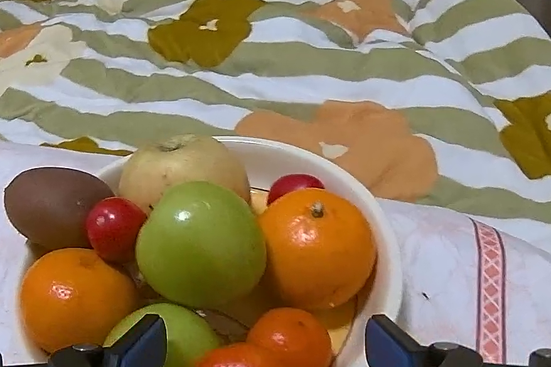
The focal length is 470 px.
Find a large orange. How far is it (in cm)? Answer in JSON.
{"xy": [318, 248], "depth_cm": 20.8}
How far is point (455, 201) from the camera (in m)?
0.539
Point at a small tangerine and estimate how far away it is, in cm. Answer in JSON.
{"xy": [293, 342], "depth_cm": 18.8}
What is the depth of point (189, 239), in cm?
18.1
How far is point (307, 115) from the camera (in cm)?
69.0
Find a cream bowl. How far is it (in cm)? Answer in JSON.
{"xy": [387, 229], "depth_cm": 23.0}
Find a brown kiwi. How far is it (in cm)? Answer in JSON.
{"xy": [54, 207], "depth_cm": 21.8}
